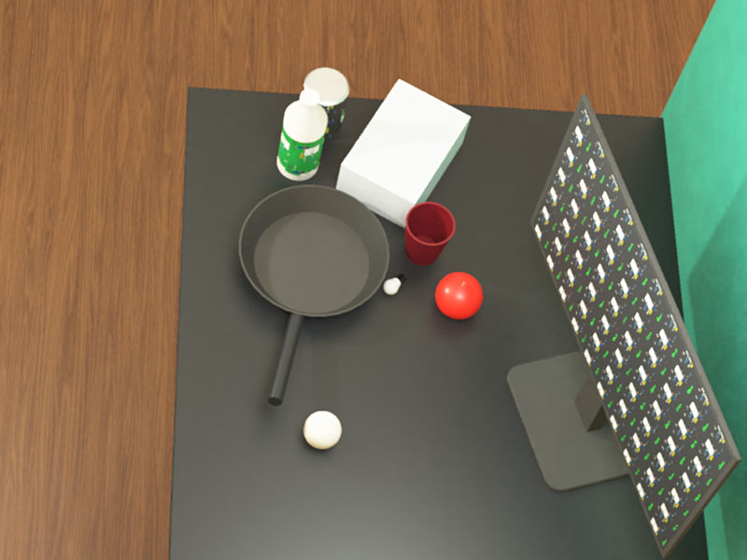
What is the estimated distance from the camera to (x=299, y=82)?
410.8cm

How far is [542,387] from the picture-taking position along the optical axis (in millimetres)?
2999

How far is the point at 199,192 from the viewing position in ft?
10.163

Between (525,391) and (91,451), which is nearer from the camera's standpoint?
(525,391)

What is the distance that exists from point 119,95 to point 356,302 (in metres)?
1.222

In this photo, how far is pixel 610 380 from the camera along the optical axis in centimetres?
280.1

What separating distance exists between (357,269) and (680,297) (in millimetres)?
534

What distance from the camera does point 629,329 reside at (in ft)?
8.822

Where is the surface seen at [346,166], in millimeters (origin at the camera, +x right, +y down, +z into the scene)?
(-43, -182, 3061)

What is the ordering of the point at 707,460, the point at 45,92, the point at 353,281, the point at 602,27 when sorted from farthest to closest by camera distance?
the point at 602,27 → the point at 45,92 → the point at 353,281 → the point at 707,460

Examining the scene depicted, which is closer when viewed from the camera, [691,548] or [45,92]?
[691,548]

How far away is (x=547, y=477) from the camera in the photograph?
2926 millimetres

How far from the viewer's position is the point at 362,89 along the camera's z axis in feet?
13.524

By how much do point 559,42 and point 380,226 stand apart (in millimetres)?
1336

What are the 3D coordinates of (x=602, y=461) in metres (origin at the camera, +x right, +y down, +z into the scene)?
(0.355, 0.281, 2.951)

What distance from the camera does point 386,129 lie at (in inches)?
122.26

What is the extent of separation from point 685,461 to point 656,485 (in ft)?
0.419
